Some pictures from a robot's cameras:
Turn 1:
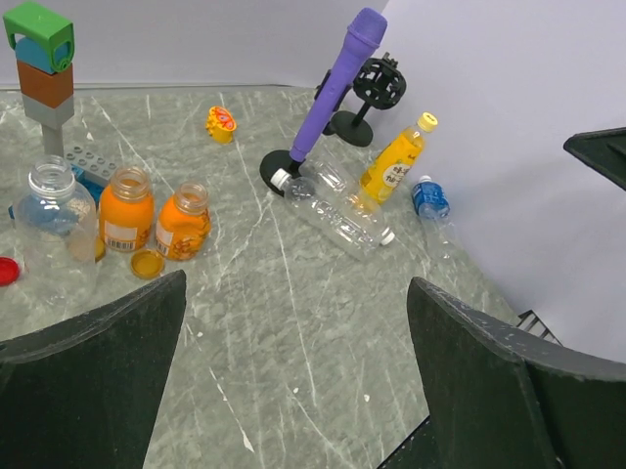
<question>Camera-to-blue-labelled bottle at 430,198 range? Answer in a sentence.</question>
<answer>The distance from the camera to the blue-labelled bottle at 430,198 is 80.4cm.</answer>
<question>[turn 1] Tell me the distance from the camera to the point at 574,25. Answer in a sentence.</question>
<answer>The camera is separated from the point at 574,25 by 61.6cm.</answer>
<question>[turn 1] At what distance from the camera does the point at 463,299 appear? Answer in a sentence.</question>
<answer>The point at 463,299 appears at a camera distance of 73.5cm.</answer>
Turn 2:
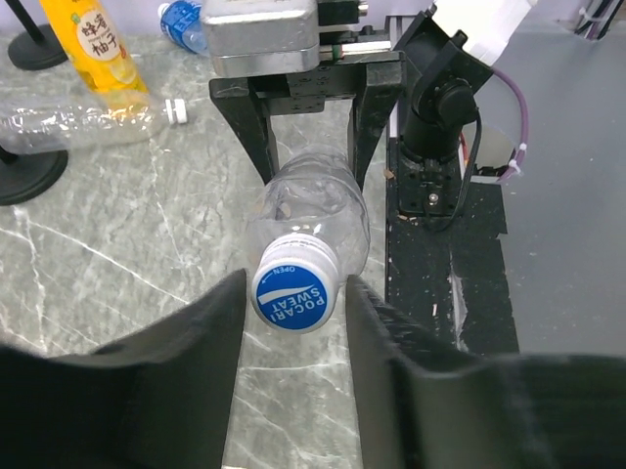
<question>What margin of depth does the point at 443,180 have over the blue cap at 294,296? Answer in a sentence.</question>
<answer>The depth gap between the blue cap at 294,296 and the farther point at 443,180 is 29.9cm.</answer>
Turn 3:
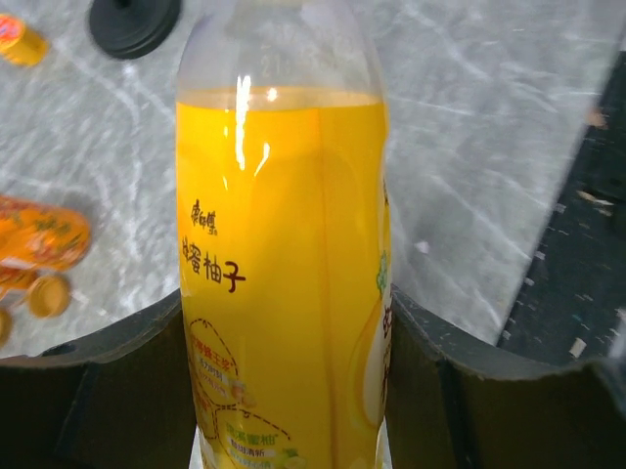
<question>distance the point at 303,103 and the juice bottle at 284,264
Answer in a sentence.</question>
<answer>distance from the point at 303,103 to the juice bottle at 284,264 is roughly 3.1cm</answer>
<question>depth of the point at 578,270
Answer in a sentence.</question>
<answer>From where the picture was taken, the point at 578,270 is about 26.3cm away.</answer>
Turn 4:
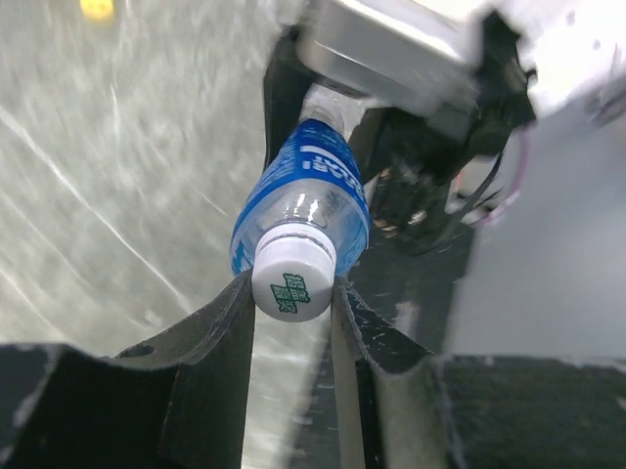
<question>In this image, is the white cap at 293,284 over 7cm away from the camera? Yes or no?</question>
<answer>Yes</answer>
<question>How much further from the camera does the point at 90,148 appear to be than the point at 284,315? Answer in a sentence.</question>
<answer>Seen from the camera, the point at 90,148 lies further off than the point at 284,315 by about 22.2cm.</answer>
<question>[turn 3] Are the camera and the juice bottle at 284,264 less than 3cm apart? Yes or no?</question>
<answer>No</answer>
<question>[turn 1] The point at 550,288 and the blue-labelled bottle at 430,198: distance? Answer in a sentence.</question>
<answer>Taking depth into account, the point at 550,288 and the blue-labelled bottle at 430,198 are 29.5cm apart.</answer>
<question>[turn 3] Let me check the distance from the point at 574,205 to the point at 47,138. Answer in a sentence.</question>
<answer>The distance of the point at 574,205 from the point at 47,138 is about 51.6cm.</answer>
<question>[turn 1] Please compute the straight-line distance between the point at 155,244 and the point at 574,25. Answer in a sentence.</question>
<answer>The point at 155,244 and the point at 574,25 sit about 73.8cm from each other.</answer>
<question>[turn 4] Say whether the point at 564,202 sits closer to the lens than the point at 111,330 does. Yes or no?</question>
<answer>No</answer>
